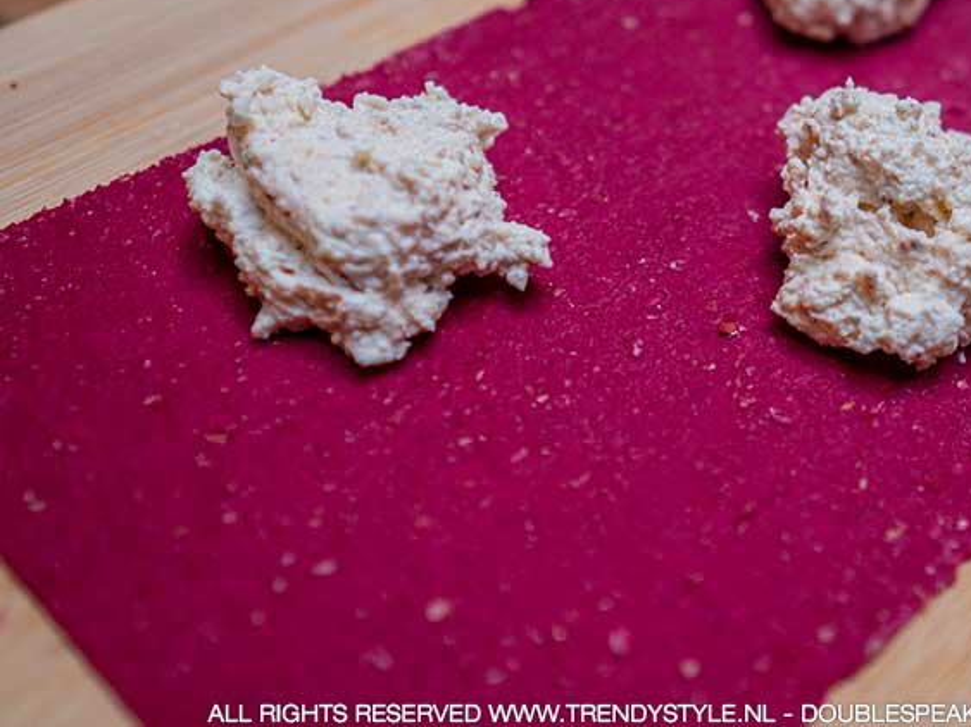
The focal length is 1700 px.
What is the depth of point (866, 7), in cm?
24.8
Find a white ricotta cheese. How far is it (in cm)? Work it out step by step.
Position in the image: (357, 209)
Opposite edges: (195, 164), (547, 264)
Size in the image = sqrt((547 - 195)^2 + (264 - 164)^2) = 366 px
Actual size ≈ 4.3 cm
Distance = focal length * actual size / size in the image = 1700 * 4.3 / 366 = 20.0 cm
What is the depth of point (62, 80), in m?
0.230
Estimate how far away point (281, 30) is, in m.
0.242
